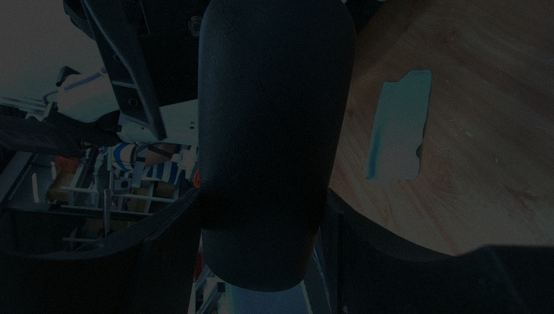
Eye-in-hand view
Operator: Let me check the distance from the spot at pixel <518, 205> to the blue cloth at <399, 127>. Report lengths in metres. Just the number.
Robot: 0.156
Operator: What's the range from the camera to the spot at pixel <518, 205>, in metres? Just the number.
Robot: 0.235
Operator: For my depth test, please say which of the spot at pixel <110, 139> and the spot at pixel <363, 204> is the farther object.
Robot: spot at pixel <110, 139>
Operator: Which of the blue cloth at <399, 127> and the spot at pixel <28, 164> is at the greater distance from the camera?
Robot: spot at pixel <28, 164>
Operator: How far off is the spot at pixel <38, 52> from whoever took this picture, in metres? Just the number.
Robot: 0.706
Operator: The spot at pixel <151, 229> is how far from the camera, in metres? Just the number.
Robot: 0.088
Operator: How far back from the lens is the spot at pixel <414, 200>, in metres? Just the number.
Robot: 0.324
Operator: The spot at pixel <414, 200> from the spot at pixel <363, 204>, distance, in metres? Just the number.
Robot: 0.083
